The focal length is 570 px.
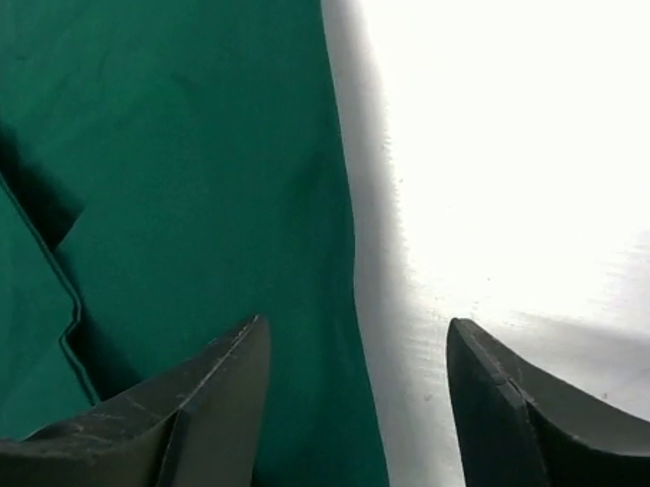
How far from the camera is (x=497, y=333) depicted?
0.223 m

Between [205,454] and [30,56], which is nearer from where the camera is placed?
[205,454]

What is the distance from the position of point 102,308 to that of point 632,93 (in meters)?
0.264

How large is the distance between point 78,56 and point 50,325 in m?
0.158

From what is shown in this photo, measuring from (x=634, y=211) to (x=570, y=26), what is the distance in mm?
76

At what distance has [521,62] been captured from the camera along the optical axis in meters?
0.221

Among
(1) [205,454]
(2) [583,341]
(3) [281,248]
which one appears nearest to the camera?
(1) [205,454]

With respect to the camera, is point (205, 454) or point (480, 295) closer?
point (205, 454)

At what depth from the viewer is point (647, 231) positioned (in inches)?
7.79

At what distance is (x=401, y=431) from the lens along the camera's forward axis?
0.792 ft

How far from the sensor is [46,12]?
1.167 feet

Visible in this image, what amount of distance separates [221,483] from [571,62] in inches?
7.73

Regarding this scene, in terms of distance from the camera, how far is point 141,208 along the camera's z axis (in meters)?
0.294

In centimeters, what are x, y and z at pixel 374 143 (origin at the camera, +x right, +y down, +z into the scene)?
(2.2, -4.3, 24.9)

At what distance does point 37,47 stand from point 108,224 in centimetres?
14.0

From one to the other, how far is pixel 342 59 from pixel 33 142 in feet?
0.705

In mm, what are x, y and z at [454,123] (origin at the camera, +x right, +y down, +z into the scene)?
(55, -49, 233)

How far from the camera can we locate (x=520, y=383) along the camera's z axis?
9.1 cm

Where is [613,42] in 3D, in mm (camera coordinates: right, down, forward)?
(110, -76, 205)

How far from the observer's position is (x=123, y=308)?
0.943ft

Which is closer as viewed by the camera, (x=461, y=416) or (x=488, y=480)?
(x=488, y=480)

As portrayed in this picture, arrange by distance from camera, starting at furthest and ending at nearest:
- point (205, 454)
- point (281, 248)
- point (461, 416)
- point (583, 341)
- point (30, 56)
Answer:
1. point (30, 56)
2. point (281, 248)
3. point (583, 341)
4. point (461, 416)
5. point (205, 454)

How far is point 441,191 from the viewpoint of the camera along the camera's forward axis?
0.234 metres
